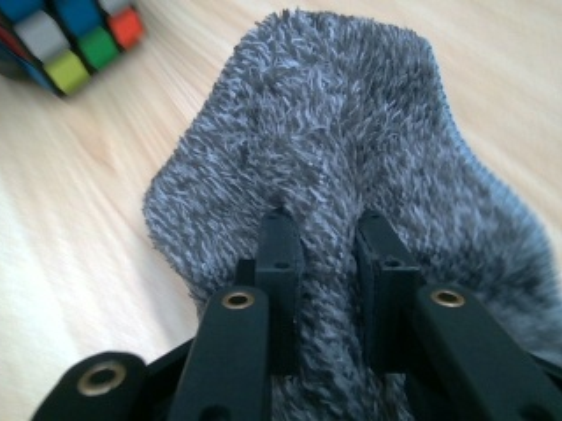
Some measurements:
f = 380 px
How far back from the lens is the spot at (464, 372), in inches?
about 2.0 inches
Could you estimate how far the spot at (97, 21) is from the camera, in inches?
about 6.8 inches
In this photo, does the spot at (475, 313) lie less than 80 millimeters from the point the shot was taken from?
yes
